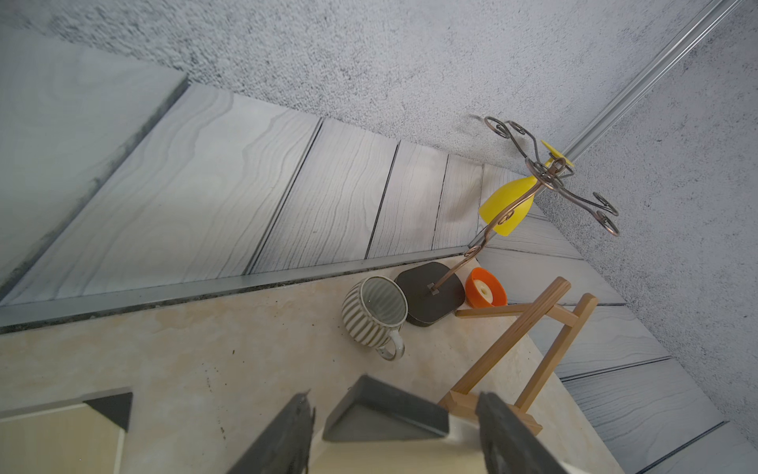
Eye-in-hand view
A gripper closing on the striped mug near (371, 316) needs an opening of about 98 millimetres.
